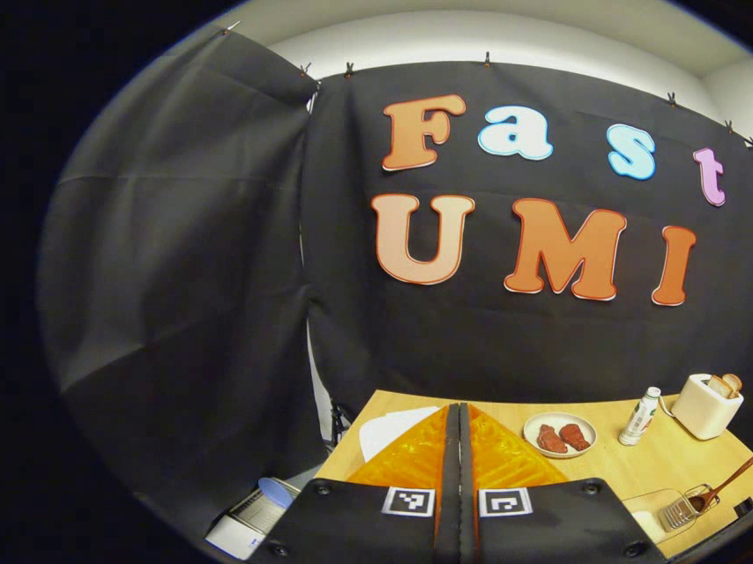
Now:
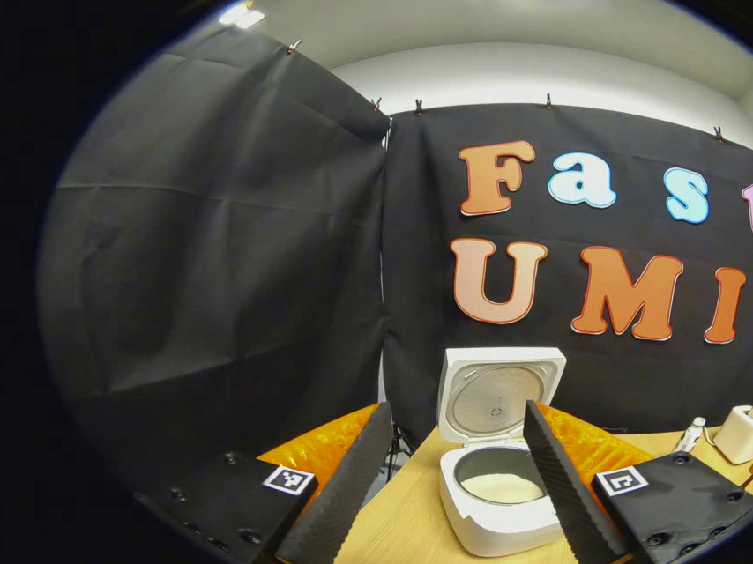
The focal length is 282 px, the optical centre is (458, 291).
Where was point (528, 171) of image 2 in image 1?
[457, 124]
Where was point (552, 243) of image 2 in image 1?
[480, 196]
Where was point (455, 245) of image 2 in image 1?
[376, 202]
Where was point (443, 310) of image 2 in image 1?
[367, 273]
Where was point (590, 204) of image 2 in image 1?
[523, 156]
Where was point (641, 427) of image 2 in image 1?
[589, 395]
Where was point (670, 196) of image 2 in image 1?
[613, 151]
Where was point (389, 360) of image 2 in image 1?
[316, 331]
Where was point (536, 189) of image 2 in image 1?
[465, 141]
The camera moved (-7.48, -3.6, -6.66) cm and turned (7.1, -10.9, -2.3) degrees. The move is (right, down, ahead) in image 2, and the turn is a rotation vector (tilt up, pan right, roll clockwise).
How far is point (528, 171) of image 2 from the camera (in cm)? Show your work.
Same point in image 1: (457, 124)
Lens distortion: too large to triangulate
Depth by eye ≈ 85.1 cm
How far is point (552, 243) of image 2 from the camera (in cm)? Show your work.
Same point in image 1: (480, 196)
Lens distortion: too large to triangulate
Depth by eye ≈ 83.3 cm
